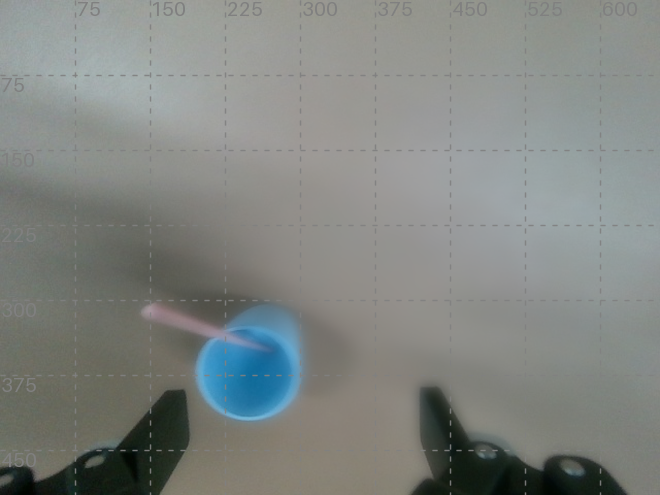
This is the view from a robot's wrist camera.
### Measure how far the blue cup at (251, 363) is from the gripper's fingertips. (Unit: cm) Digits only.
22.1

